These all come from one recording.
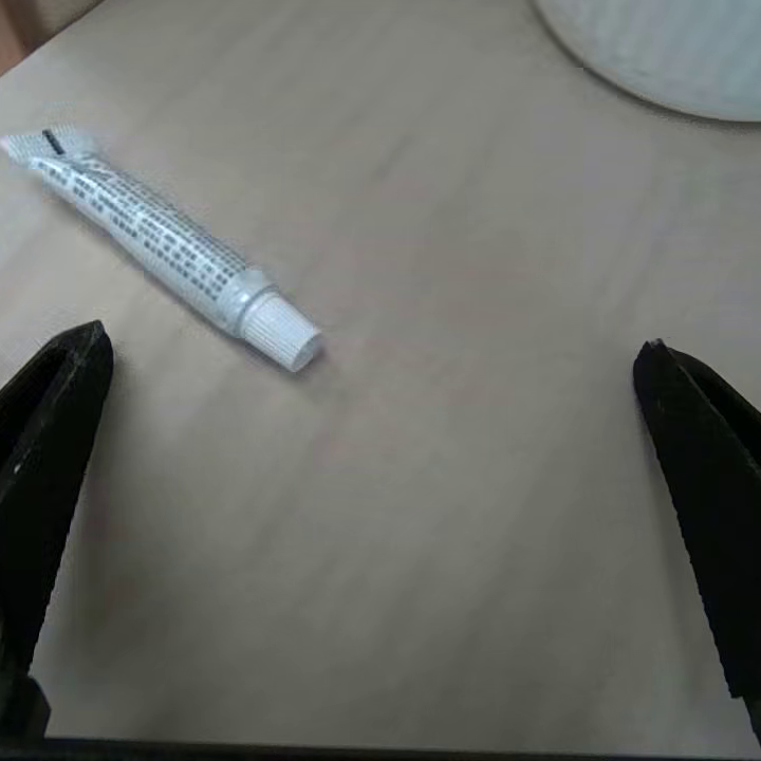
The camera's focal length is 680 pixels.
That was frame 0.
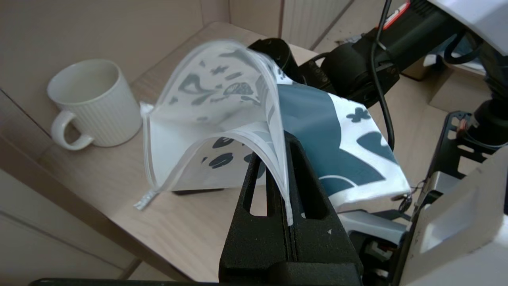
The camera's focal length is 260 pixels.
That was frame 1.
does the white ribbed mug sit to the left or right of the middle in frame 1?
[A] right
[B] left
[B]
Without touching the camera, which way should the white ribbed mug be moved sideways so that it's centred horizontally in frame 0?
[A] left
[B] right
[A]
